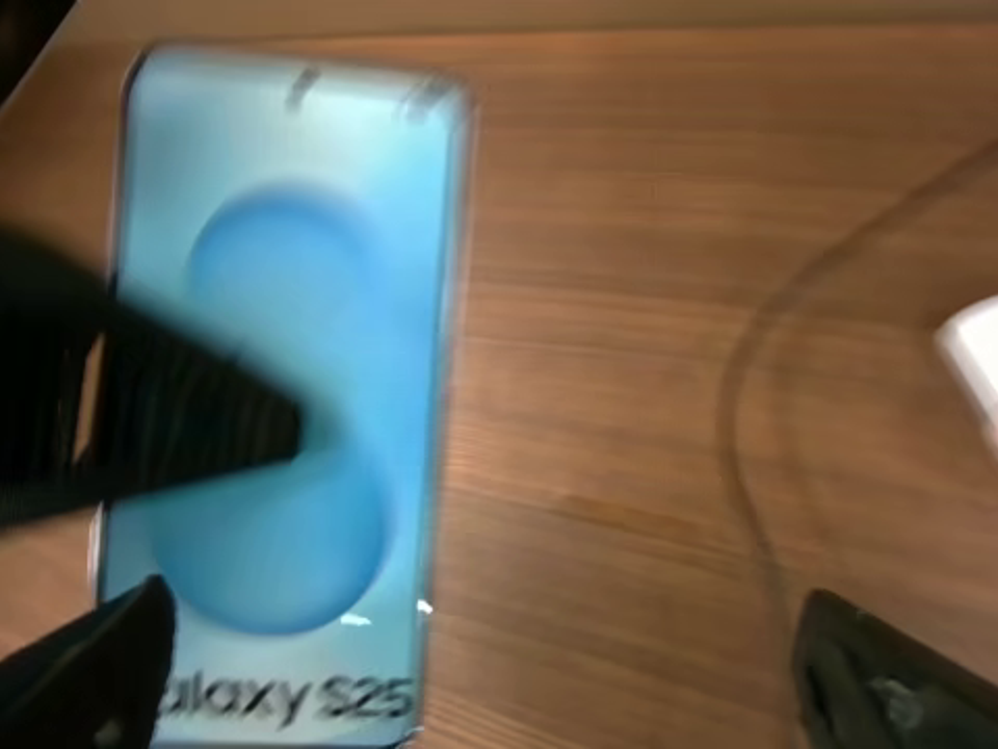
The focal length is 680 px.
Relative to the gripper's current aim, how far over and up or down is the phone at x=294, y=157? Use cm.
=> The planar move that aligns the end effector with the phone at x=294, y=157 is 3.8 centimeters left and 5.5 centimeters up.
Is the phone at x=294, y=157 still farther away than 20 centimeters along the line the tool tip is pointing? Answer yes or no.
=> No
